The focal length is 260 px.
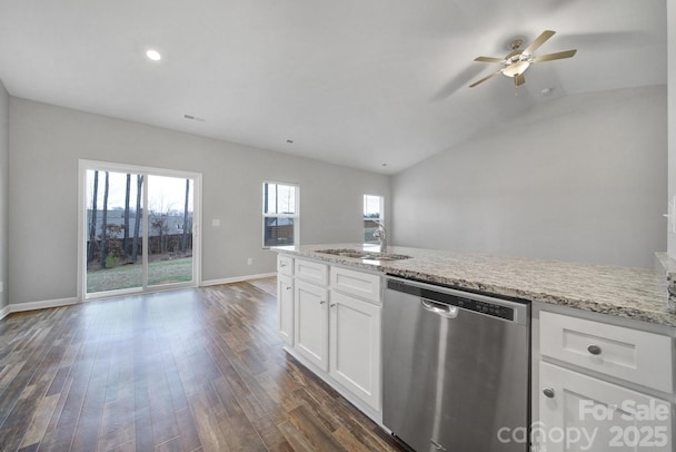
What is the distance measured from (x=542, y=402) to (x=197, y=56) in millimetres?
3720

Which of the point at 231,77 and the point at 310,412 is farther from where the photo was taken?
the point at 231,77

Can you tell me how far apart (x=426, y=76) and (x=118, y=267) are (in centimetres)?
522

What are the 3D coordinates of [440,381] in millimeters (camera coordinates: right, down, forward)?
(439, 662, 1092)

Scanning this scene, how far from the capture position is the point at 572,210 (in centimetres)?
444

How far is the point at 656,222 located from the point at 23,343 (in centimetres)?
776

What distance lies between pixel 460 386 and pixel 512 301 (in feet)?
1.37

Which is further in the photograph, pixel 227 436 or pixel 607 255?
pixel 607 255

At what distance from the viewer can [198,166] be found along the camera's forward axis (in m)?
4.46

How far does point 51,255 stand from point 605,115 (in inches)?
331

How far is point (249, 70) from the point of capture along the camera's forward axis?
2.99 metres

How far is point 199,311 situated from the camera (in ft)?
10.6

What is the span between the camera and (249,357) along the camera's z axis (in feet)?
6.99

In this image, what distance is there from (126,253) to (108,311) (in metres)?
1.04

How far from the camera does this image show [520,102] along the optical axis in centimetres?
446

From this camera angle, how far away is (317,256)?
1.77m

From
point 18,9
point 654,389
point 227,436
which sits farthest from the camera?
point 18,9

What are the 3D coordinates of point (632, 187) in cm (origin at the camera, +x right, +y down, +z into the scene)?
(450, -59, 394)

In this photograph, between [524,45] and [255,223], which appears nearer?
[524,45]

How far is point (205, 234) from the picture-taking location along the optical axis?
4526 millimetres

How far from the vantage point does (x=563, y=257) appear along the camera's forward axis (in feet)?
14.9

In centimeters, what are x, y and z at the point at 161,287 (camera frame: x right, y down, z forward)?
(-286, 100, 416)

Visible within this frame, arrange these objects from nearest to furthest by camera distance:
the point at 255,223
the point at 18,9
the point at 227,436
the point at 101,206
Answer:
1. the point at 227,436
2. the point at 18,9
3. the point at 101,206
4. the point at 255,223
